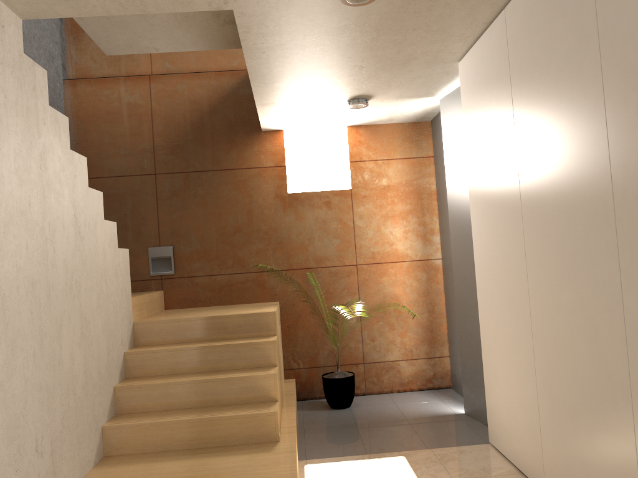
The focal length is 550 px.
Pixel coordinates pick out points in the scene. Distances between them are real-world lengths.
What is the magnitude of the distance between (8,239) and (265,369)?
1.92 m

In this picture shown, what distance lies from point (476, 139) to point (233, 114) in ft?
8.38

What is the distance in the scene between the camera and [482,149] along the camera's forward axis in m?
3.31

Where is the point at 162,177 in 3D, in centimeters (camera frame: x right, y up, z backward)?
(-144, 57, -511)

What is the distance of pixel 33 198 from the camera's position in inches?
103

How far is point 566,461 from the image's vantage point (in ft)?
8.25

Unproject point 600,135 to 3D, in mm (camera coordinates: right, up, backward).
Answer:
(1050, 385, -2062)

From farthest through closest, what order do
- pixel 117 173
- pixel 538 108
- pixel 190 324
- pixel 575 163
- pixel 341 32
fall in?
pixel 117 173
pixel 190 324
pixel 341 32
pixel 538 108
pixel 575 163

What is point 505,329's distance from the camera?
3136mm

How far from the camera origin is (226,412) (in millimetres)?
3401

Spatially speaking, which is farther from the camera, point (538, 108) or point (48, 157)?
point (48, 157)

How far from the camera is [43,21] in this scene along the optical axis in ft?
15.7

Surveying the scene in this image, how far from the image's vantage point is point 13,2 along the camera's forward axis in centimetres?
246

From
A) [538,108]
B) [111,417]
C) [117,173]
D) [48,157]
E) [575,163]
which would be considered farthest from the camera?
[117,173]

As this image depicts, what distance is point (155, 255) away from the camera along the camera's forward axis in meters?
5.06

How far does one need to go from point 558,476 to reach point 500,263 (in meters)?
1.12

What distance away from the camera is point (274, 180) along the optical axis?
5.16 m

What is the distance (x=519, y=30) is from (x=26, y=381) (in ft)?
9.20

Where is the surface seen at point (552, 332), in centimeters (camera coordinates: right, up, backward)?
(108, -43, -256)

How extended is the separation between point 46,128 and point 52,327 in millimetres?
1005

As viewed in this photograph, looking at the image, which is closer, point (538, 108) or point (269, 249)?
point (538, 108)

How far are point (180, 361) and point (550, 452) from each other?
2.38 metres

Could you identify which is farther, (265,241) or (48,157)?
(265,241)
